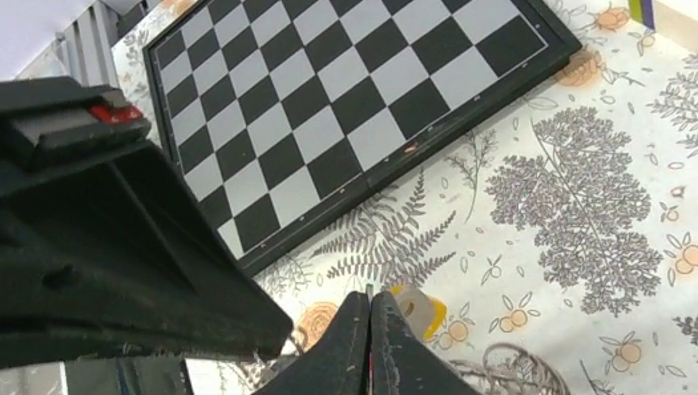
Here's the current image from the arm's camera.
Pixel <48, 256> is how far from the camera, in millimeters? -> Seen from the camera, pixel <48, 256> lies at a depth of 137 millimeters.
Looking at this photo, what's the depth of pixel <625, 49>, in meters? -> Pixel <625, 49> lies at roughly 0.353 meters from the camera.
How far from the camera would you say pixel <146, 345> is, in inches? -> Pixel <146, 345> sits 6.6 inches from the camera.
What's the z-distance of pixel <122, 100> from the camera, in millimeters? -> From the lens, pixel <122, 100> is about 186 millimeters away.
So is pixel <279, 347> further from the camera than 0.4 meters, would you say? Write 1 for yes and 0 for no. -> 0
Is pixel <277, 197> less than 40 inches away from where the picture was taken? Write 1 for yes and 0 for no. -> 1
